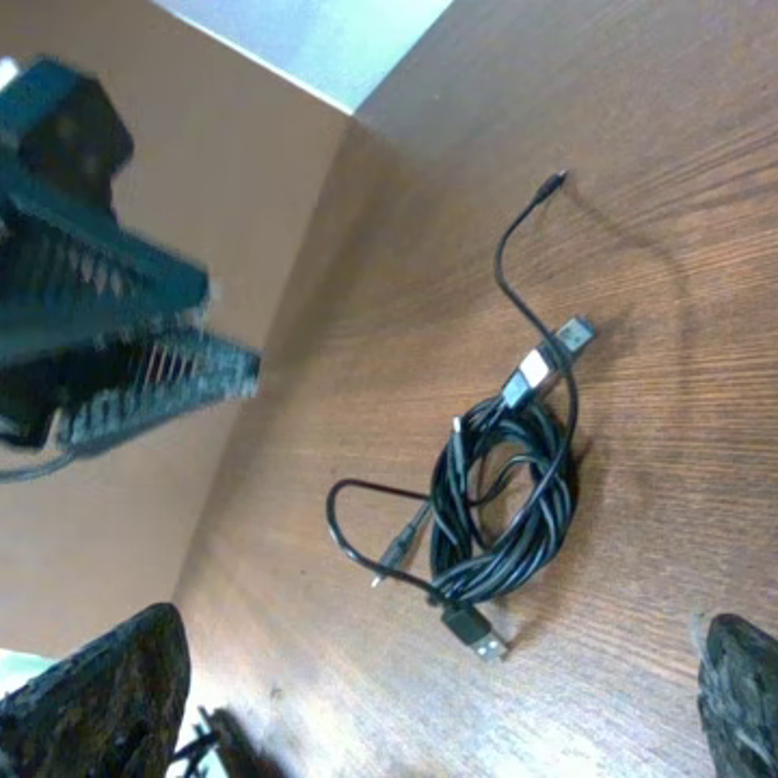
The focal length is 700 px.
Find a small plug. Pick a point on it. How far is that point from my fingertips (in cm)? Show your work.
Where the fingertips would meet: pixel (448, 645), depth ~ 9.5 cm
Small plug: pixel (463, 619), depth ~ 30.5 cm
Ahead = object depth - fingertip depth = 30.5 - 9.5 = 21.0 cm
Right of the fingertips ~ 0.6 cm
Down from the fingertips ~ 6.6 cm
Distance = sqrt(ahead**2 + right**2 + down**2) = sqrt(21.0**2 + 0.6**2 + 6.6**2) = 22.0 cm
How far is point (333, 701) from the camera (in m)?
0.406
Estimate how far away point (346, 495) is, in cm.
50.1
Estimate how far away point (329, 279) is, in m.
0.778
